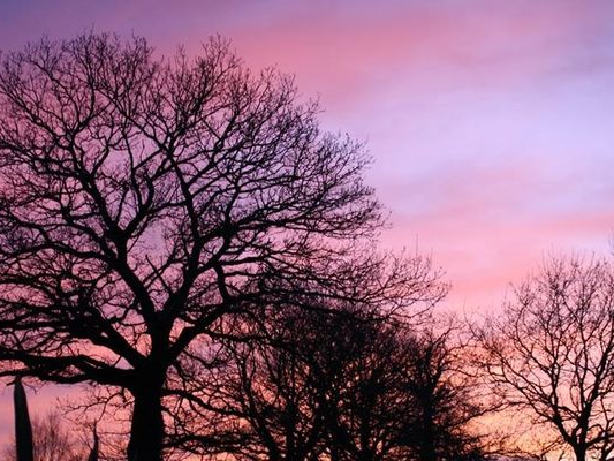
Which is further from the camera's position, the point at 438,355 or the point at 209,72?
the point at 438,355

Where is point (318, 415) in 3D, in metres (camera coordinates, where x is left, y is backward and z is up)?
(-0.34, -29.87, -5.39)

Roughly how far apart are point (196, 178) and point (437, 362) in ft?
77.8

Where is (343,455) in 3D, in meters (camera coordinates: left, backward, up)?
(-1.34, -37.30, -8.20)

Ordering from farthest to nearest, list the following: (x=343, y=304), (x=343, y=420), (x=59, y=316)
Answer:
(x=343, y=420)
(x=343, y=304)
(x=59, y=316)

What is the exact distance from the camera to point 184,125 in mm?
23921

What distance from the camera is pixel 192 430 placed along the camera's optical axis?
1218 inches

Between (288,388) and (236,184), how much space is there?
12232 mm

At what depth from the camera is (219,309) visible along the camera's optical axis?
2335 centimetres

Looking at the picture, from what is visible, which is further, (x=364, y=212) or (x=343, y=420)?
(x=343, y=420)

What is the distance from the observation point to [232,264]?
23.8 meters

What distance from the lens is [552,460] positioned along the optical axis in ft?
139

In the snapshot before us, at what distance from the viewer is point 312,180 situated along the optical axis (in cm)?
2408

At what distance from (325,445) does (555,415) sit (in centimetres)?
1246

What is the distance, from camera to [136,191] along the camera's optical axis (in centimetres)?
2383

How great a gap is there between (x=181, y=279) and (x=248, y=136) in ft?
12.2

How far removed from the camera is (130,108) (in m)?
24.0

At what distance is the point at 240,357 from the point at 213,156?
5.75 m

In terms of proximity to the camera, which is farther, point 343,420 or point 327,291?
point 343,420

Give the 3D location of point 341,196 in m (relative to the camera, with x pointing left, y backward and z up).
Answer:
(-0.81, -24.15, 0.80)

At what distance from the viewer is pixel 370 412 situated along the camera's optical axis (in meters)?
35.9

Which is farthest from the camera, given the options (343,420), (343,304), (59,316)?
(343,420)

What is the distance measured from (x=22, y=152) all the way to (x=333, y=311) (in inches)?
312
